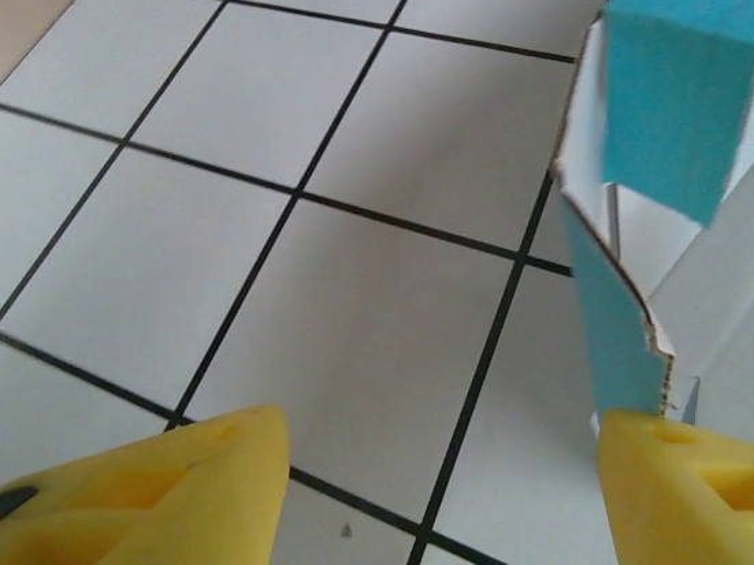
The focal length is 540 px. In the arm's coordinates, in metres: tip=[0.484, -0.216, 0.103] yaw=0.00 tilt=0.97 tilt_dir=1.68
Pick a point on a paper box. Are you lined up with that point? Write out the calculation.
Paper box: pixel (706, 55)
Spot straight below the gripper: (486, 480)
Error right in the picture ≈ 0.044 m
Error up in the picture ≈ 0.044 m
Picture right, in the arm's axes = (cos(yaw), sin(yaw)) = (cos(0.00), sin(0.00)) = (1.000, 0.000)
Picture up, in the arm's axes = (-sin(yaw), cos(yaw)) = (0.000, 1.000)
Move = error right × picture right + error up × picture up = 0.044 × (1.000, 0.000) + 0.044 × (0.000, 1.000) = (0.044, 0.044) m
Goal = tip + move = (0.484, -0.216) + (0.044, 0.044) = (0.528, -0.172) m
Distance to move = √(0.044² + 0.044²) = 0.062 m
Lined up (within 0.02 m)? 0.062 ≥ 0.02, so no
